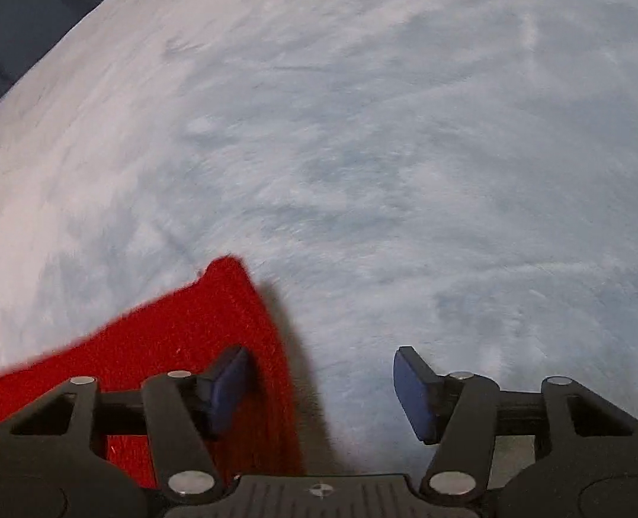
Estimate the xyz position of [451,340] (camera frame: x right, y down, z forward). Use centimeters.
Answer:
(4.9, 3.0, 15.7)

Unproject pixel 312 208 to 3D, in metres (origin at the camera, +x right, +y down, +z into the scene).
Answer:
(-0.003, -0.025, 0.219)

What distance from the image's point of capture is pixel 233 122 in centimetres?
29.1

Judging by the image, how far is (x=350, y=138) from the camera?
0.231 meters

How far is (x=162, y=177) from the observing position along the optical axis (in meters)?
0.299

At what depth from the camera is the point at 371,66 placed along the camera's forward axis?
25.6 centimetres

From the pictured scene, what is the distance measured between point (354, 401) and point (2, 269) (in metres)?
0.416

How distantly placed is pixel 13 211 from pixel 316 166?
426 millimetres

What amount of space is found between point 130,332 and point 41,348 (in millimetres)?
146

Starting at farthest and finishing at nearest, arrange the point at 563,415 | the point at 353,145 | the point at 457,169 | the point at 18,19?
the point at 18,19
the point at 353,145
the point at 457,169
the point at 563,415

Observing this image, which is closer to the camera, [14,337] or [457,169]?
[457,169]

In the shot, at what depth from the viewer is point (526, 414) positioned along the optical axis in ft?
0.275

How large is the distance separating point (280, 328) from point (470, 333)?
8.3 cm

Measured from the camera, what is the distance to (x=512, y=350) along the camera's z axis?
14.4 centimetres

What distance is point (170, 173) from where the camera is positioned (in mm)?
298

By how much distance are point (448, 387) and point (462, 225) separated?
9.6cm

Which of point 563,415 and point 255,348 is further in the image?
point 255,348

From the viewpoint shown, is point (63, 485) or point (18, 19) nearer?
point (63, 485)

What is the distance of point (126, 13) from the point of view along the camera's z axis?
2.211ft

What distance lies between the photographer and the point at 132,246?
0.276 metres

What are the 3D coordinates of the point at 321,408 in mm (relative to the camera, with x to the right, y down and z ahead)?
(1, 58, 167)

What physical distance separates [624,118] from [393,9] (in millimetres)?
185

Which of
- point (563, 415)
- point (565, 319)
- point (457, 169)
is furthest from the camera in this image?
point (457, 169)
